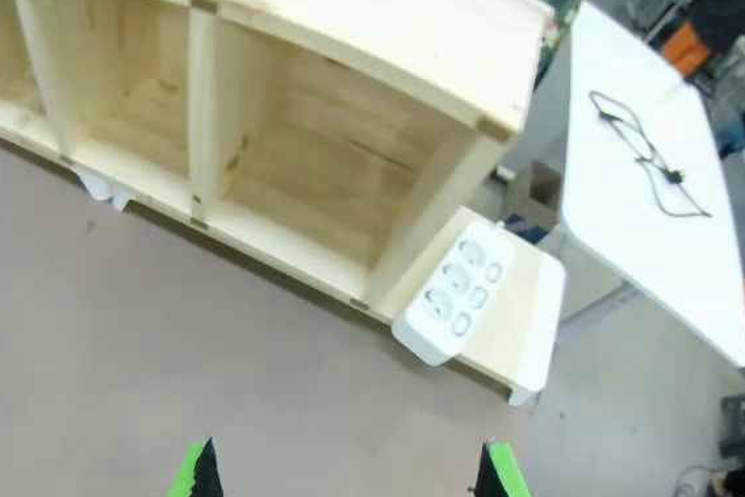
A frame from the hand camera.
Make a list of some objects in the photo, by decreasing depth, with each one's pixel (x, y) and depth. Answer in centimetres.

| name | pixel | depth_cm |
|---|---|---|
| black cable | [674, 176] | 88.2 |
| white power strip | [460, 291] | 50.3 |

